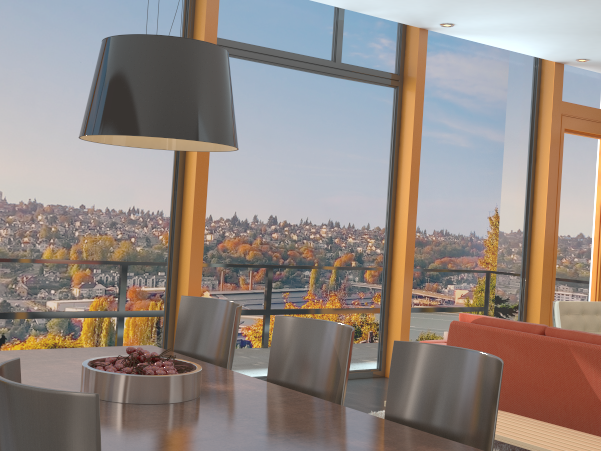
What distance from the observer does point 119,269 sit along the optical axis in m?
6.44

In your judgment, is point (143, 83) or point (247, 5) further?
point (247, 5)

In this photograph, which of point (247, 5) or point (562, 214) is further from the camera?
point (562, 214)

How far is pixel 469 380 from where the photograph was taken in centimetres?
295

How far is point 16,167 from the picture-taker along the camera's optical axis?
234 inches

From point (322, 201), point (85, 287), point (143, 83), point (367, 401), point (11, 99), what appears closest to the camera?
point (143, 83)

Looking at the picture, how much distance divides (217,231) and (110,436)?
4.45 metres

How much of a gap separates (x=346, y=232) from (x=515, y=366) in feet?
9.27

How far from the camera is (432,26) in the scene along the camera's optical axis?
7838 mm

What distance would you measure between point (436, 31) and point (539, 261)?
2.70m

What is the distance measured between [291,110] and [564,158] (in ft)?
11.7

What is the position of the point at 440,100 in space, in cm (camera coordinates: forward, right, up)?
(840, 132, 118)

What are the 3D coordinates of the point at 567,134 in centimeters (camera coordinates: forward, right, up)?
(946, 283, 97)

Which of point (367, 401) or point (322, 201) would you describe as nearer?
point (367, 401)

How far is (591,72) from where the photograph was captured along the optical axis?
9.68 meters

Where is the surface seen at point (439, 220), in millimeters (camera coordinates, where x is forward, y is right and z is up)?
(8453, 1318, 49)

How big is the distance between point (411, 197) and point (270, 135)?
1.52 meters

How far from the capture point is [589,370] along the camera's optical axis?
4.76 metres

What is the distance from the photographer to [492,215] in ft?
29.2

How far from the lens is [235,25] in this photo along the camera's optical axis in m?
6.96

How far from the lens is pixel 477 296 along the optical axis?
8824 mm

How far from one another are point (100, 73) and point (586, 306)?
5.62 m

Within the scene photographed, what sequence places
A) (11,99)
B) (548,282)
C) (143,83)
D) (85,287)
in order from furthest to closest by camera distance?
(548,282), (85,287), (11,99), (143,83)
